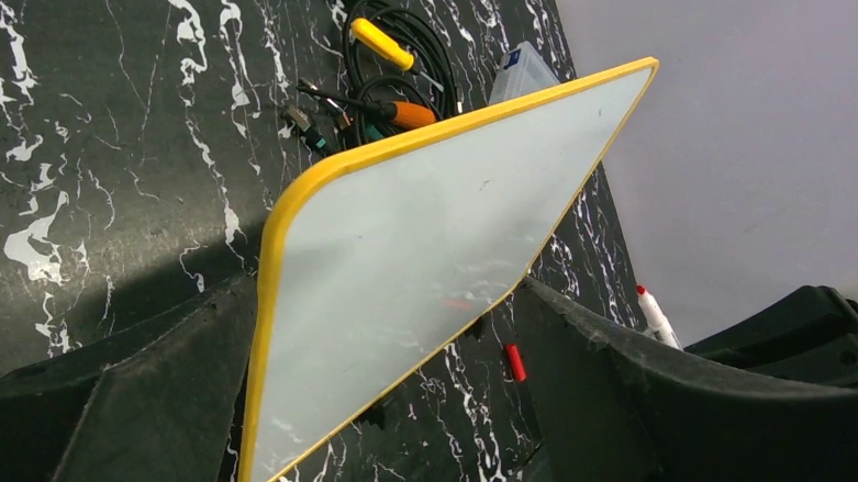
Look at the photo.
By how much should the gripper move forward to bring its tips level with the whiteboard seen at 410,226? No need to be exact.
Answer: about 58 millimetres
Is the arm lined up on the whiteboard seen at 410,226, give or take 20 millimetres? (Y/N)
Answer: N
